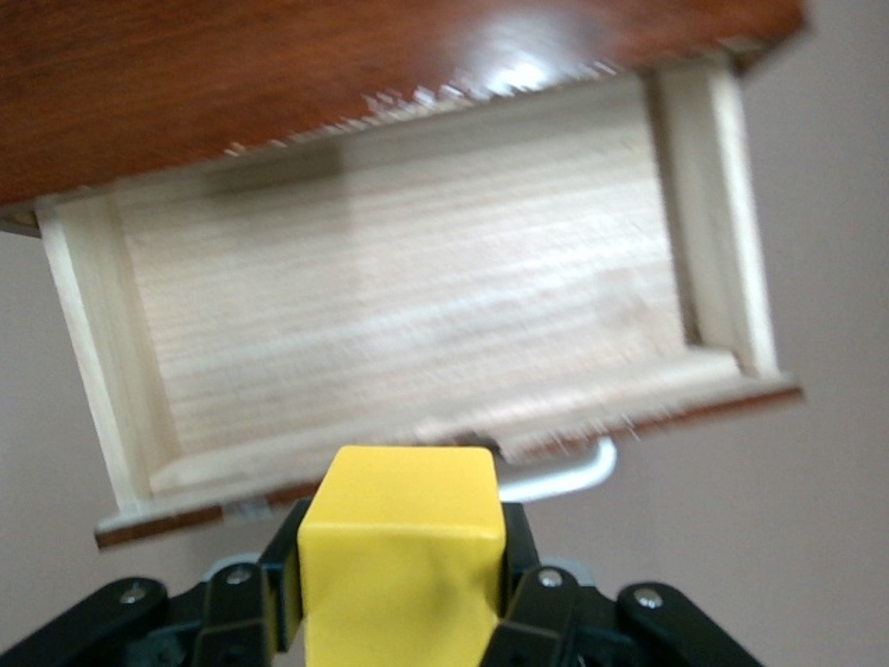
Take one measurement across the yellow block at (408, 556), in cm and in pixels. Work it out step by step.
Real span ≈ 4.8 cm
Opposite edges: (300, 556), (502, 556)
Apparent span = 502 − 300 = 202 px
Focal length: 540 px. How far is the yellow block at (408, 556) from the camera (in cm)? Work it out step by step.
Distance = focal length × real span ÷ apparent span = 540 × 4.8 ÷ 202 = 12.8 cm
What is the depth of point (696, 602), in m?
0.438
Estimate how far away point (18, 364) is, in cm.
40.2
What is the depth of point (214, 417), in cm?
29.9
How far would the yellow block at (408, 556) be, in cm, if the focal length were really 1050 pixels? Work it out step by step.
Distance = focal length × real span ÷ apparent span = 1050 × 4.8 ÷ 202 = 25.0 cm
